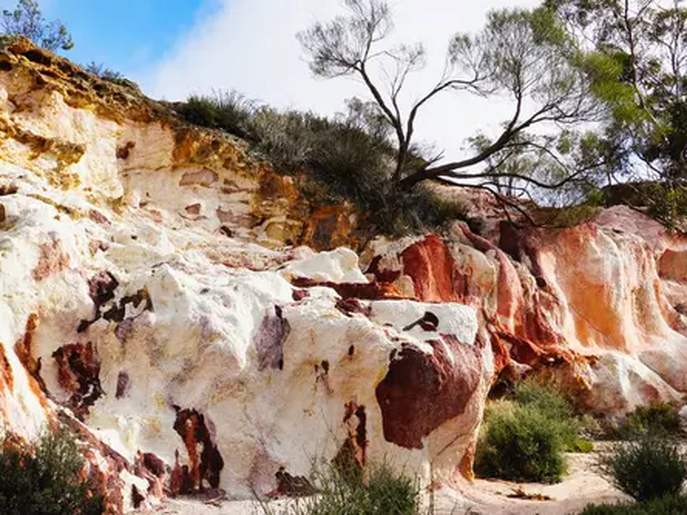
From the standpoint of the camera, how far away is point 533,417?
8509 mm

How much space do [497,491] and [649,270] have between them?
32.7 ft

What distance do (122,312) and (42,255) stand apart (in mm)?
749

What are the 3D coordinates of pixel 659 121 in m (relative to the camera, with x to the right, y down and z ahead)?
(7.31, -3.16, 16.94)

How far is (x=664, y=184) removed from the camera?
16.8m

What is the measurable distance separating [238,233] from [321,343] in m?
4.22

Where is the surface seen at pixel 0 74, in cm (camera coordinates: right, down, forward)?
(-410, -219, 915)

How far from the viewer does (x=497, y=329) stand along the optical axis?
11.5 metres

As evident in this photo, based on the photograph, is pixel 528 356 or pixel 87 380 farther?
pixel 528 356

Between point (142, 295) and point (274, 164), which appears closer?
point (142, 295)

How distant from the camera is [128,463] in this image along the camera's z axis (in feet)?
16.8

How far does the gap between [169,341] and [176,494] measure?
120 centimetres

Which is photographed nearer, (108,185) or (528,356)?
(108,185)

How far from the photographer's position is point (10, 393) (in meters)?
4.85

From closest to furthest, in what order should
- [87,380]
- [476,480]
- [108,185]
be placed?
1. [87,380]
2. [476,480]
3. [108,185]

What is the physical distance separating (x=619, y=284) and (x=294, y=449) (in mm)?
9996

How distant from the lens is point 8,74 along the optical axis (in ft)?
30.2

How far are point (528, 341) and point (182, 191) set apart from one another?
229 inches

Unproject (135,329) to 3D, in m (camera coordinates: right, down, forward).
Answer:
(-1.62, 0.56, 5.92)

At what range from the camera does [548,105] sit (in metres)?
12.9

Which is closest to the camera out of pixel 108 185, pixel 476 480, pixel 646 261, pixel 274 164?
pixel 476 480

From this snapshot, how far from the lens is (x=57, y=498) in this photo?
404 centimetres

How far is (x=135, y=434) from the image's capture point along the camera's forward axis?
542cm
